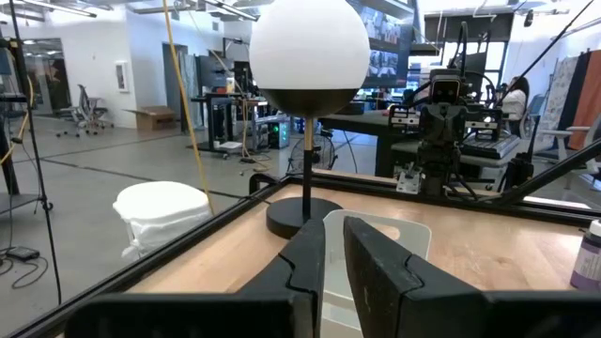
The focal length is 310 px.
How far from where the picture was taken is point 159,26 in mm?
5819

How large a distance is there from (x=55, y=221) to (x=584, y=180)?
5083 millimetres

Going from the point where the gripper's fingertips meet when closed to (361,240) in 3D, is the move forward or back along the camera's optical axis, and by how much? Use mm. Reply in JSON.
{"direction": "back", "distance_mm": 26}

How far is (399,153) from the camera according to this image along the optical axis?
1100 mm

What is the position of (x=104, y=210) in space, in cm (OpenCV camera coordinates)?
(-170.7, 32.8, 259.9)

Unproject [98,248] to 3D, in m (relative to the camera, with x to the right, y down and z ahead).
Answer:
(-1.378, 0.509, 2.029)

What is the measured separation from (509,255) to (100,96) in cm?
697.9

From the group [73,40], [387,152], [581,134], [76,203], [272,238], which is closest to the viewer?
[272,238]

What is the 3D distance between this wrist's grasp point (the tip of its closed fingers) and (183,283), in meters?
0.361

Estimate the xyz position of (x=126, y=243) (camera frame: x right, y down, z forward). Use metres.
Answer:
(-1.222, 0.491, 2.091)

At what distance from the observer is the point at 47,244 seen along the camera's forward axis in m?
2.054

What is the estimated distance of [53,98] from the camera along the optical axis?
5642mm

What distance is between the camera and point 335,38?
437 millimetres

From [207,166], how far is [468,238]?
3.805 m

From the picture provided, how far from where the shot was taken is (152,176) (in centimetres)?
351.6

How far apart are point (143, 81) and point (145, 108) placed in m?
0.514

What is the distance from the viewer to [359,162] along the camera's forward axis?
3389 mm

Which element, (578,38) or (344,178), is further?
(578,38)

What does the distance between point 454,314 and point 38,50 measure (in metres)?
7.533

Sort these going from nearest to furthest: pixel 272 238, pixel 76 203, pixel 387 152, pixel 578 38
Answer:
pixel 272 238
pixel 387 152
pixel 76 203
pixel 578 38

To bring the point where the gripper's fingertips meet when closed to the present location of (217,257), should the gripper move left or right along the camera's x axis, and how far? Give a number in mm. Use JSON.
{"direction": "left", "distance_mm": 140}

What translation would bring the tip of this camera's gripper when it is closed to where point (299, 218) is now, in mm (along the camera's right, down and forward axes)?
(-17, 63, 440)

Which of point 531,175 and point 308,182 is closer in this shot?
point 308,182

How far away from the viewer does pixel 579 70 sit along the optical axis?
3871 mm

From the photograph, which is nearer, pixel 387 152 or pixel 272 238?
pixel 272 238

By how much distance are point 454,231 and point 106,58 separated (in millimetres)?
6802

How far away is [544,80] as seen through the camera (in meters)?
4.573
